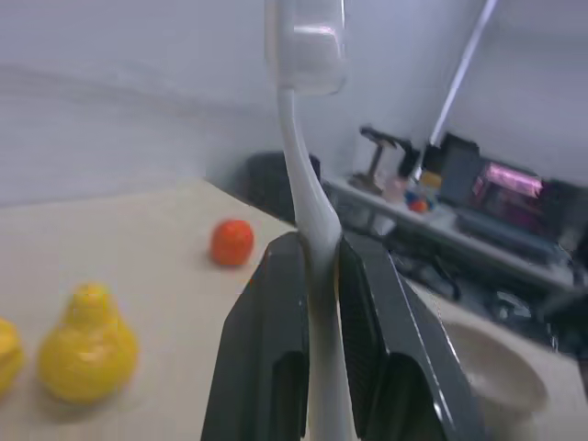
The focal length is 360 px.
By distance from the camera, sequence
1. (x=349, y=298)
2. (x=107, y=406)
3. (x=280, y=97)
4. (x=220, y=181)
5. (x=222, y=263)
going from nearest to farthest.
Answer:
(x=349, y=298) < (x=280, y=97) < (x=107, y=406) < (x=222, y=263) < (x=220, y=181)

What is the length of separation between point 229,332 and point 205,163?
837 millimetres

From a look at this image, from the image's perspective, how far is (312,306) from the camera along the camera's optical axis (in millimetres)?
91

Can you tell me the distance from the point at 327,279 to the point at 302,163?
3.2cm

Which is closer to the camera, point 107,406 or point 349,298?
point 349,298

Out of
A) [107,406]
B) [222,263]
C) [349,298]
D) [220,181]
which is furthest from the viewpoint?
[220,181]

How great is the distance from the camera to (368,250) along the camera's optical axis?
0.08 m

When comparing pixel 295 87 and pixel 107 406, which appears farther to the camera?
pixel 107 406

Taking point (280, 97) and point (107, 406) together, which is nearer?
point (280, 97)

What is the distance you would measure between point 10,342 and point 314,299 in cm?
28.1

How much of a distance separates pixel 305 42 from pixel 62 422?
1.021 feet

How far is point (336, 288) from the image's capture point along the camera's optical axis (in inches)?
3.57

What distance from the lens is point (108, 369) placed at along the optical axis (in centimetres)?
27.4

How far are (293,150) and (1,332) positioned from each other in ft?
0.94

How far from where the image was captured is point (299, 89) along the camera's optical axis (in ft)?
0.37

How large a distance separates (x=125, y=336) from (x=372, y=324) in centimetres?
29.1

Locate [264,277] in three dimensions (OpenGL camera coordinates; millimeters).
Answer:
(-6, -11, -72)

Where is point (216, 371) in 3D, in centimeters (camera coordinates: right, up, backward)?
(-1.3, -2.6, -6.1)

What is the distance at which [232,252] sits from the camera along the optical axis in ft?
1.73

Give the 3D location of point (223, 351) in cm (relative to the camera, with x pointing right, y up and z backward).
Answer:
(-1.2, -2.3, -6.3)

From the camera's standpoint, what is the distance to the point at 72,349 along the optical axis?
0.876 ft

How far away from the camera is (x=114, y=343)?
0.937 feet

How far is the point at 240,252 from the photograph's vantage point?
1.737 feet
